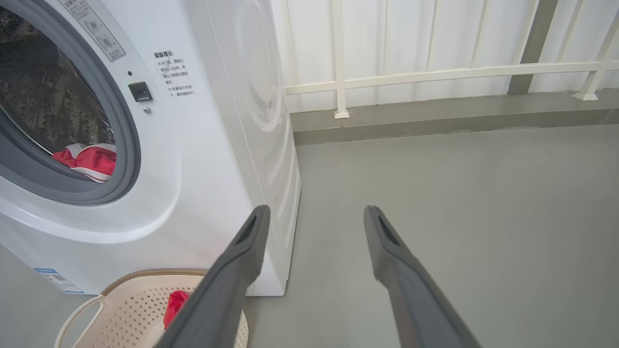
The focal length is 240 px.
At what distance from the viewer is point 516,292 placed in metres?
0.490

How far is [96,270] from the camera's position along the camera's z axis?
0.517m

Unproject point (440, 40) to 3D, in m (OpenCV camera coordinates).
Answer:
(0.600, -0.694, 1.045)

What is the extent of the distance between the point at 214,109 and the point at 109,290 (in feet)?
1.468

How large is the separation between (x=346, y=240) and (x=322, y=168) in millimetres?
400

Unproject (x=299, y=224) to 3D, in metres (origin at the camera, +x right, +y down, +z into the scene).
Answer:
(-0.026, 0.097, 0.746)

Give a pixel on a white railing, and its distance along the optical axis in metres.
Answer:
(339, 58), 1.066 metres

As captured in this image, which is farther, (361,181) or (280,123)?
(361,181)

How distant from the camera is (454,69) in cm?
108.6

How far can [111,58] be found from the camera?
26.7 cm

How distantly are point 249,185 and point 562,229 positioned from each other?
807 millimetres

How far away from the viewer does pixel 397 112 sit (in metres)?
1.179

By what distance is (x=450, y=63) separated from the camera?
3.608ft

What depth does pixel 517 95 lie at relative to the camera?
3.828ft

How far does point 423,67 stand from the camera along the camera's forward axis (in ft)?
3.718

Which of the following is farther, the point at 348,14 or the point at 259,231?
the point at 348,14

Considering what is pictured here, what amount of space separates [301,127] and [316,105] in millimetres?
204

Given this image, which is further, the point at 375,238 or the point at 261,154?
the point at 261,154
